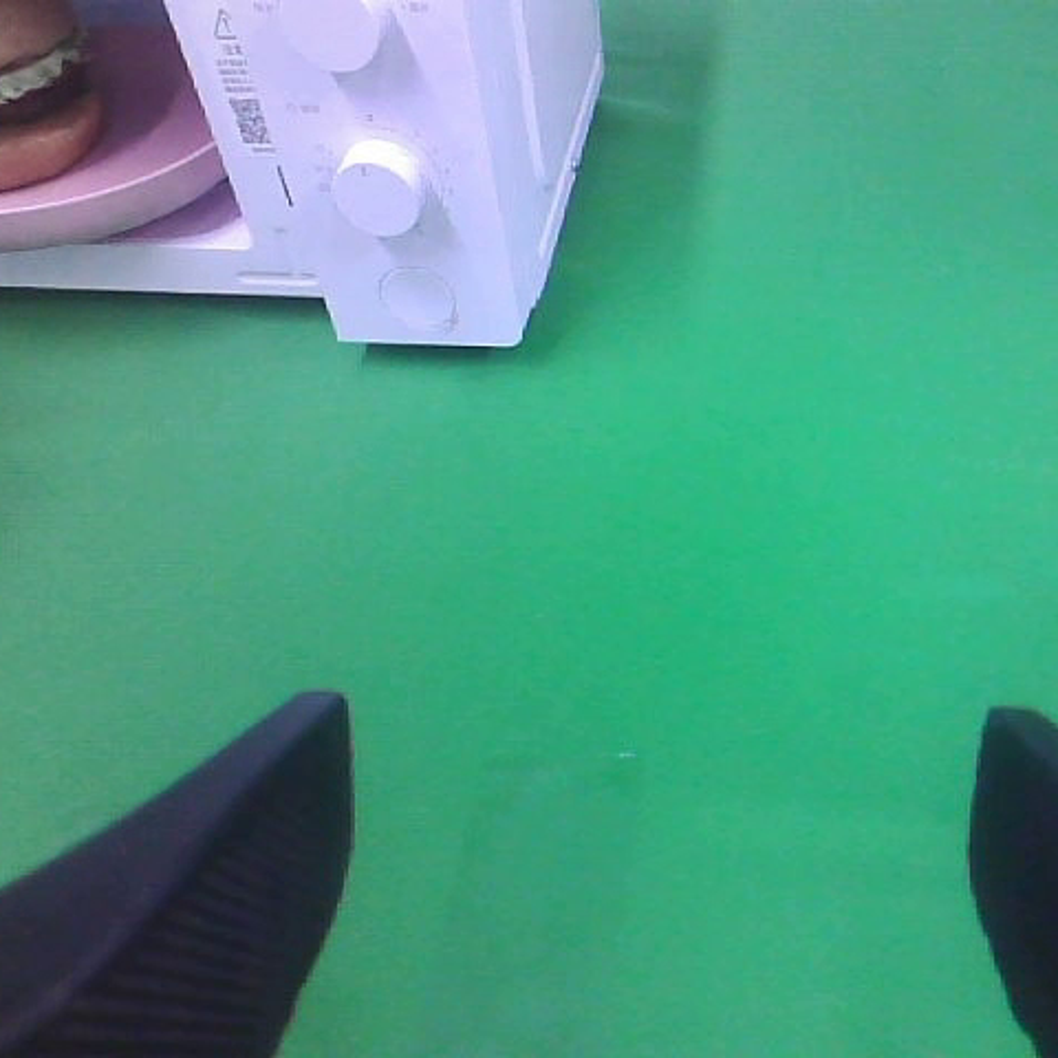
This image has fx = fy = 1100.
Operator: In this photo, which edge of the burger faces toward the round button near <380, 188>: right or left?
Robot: right
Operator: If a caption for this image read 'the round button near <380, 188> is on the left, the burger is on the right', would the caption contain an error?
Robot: yes
